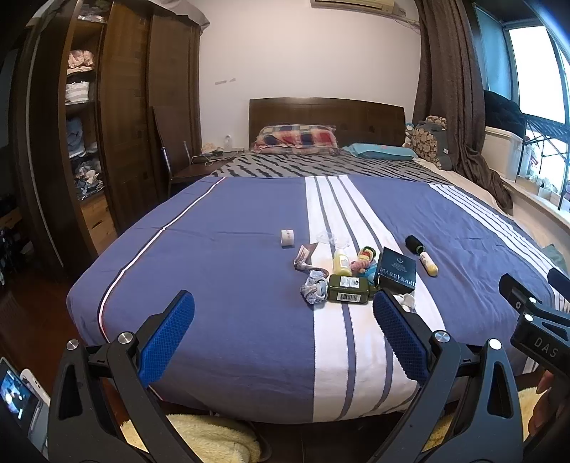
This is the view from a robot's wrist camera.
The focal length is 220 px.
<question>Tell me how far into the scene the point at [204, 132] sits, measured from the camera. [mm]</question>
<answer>1992</answer>
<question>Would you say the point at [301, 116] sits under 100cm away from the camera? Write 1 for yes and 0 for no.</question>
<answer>0</answer>
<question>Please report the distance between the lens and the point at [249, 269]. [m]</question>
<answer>0.399</answer>
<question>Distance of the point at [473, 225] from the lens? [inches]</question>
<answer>21.0</answer>
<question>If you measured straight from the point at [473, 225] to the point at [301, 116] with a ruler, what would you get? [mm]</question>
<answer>1680</answer>
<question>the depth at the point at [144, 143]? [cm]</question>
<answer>125.1</answer>
